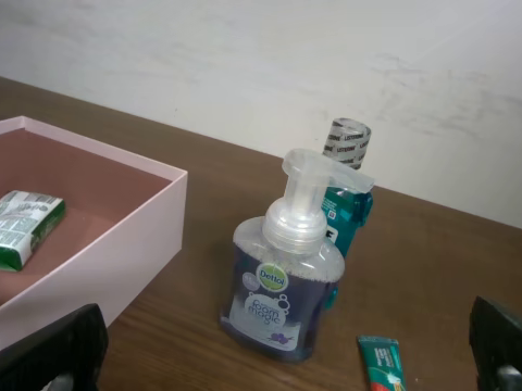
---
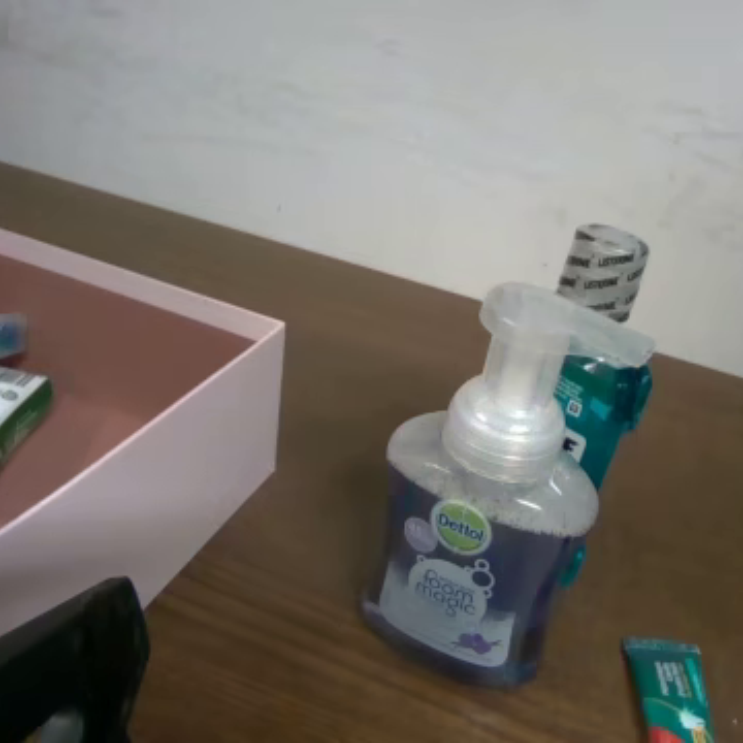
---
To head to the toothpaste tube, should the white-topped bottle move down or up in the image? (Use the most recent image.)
down
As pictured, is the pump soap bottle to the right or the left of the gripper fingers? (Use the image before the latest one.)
right
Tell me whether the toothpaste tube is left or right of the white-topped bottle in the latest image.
right
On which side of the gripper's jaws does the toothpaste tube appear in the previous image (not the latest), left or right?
right
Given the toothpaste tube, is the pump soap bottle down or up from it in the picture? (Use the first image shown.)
up
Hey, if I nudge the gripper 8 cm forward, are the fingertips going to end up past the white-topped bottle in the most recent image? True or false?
False.
